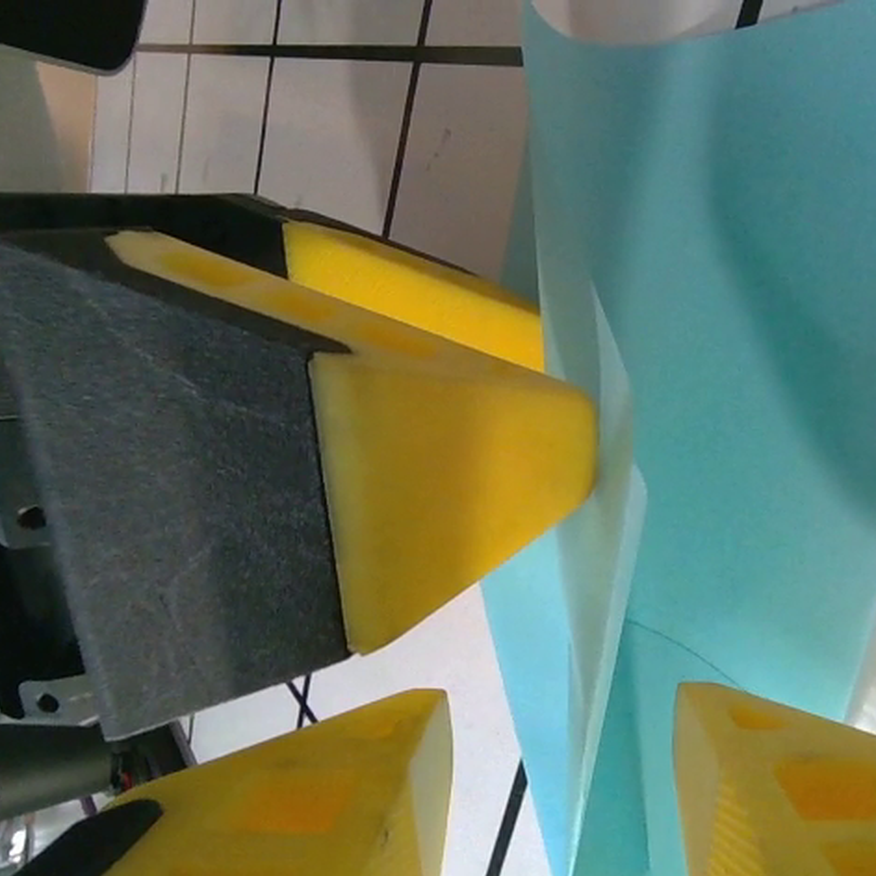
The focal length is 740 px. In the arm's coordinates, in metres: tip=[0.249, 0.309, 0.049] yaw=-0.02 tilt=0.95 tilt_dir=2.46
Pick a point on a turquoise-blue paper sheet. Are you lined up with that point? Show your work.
Turquoise-blue paper sheet: at (763, 199)
Spot straight below the gripper: (733, 672)
Gap right in the picture ≈ 0.011 m
Gap up in the picture ≈ 0.073 m
Picture right, in the arm's axes = (cos(yaw), sin(yaw)) = (cos(-0.02), sin(-0.02)) = (1.000, -0.020)
Picture up, in the arm's axes = (-sin(yaw), cos(yaw)) = (0.020, 1.000)
Move = gap right · picture right + gap up · picture up = 0.011 · (1.000, -0.020) + 0.073 · (0.020, 1.000) = (0.012, 0.073) m
New position = tip + move = (0.249, 0.309) + (0.012, 0.073) = (0.261, 0.382) m
Length of the move = √(0.012² + 0.073²) = 0.074 m
Lined up (within 0.02 m)? 0.074 ≥ 0.02, so no
